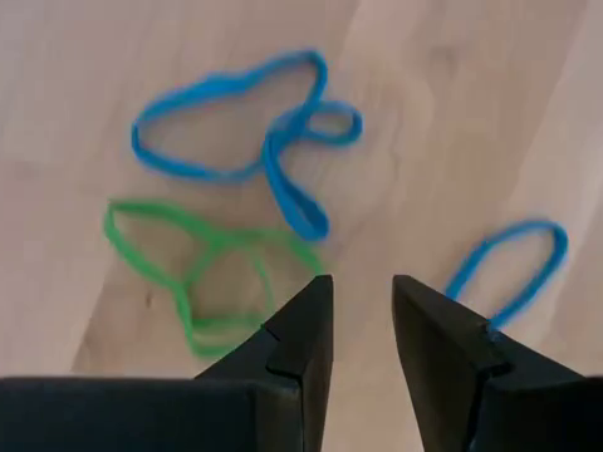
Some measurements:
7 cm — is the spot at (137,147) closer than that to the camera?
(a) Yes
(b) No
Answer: (b) No
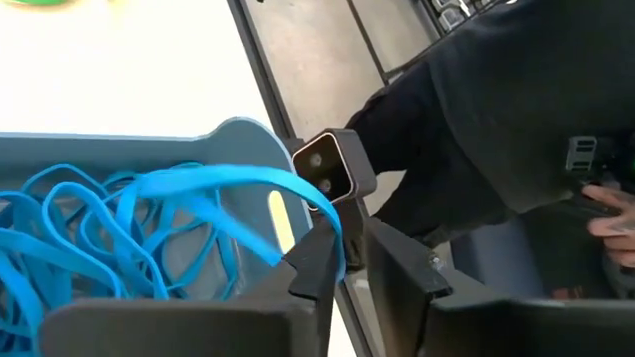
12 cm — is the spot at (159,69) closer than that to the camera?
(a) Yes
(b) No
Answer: (b) No
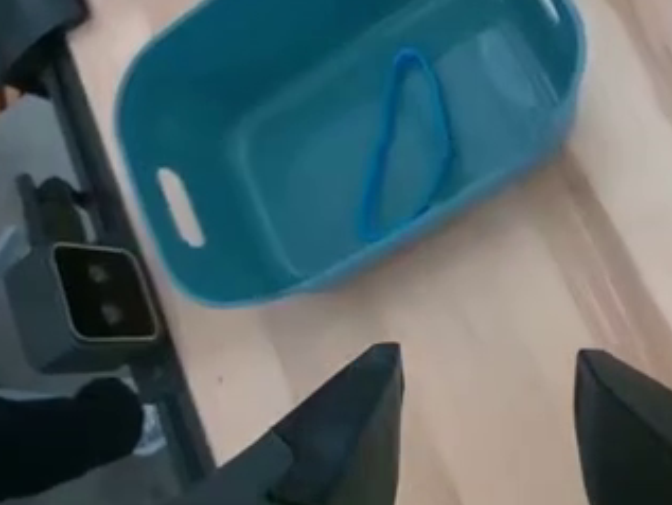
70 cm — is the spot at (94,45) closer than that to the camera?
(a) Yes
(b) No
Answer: (a) Yes
